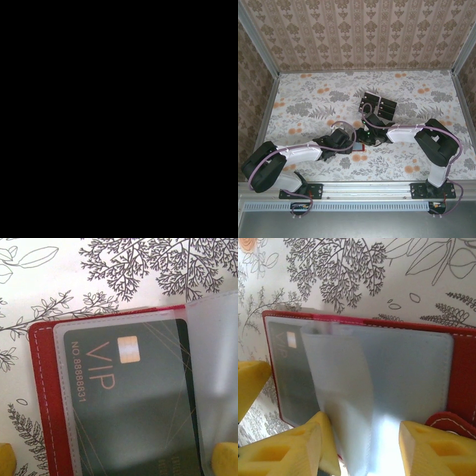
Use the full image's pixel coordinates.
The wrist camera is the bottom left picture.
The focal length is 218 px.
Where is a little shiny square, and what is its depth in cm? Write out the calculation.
Pixel: (128, 349)
Opposite edges: (126, 336), (130, 362)
Size in the image = √((130 − 126)² + (362 − 336)²) = 26 px
True size ≈ 1.1 cm
Distance = focal length × true size ÷ size in the image = 218 × 1.1 ÷ 26 = 9.2 cm
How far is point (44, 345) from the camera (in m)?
0.092
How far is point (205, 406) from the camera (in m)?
0.090
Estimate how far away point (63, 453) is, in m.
0.090
